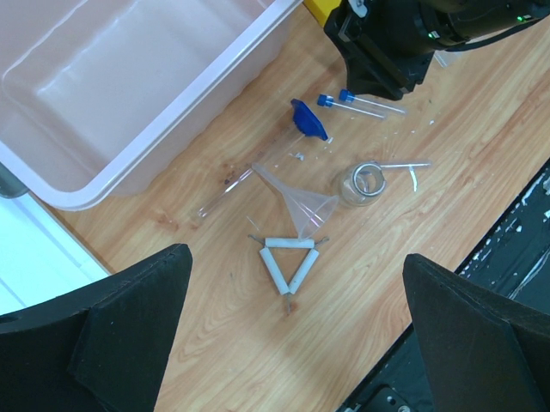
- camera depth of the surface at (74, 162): 36.8 centimeters
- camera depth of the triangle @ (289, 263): 42.0 centimeters
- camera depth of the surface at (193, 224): 42.5 centimeters
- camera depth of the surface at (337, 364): 41.3 centimeters
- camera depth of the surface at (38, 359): 6.6 centimeters
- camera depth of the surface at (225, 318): 41.6 centimeters
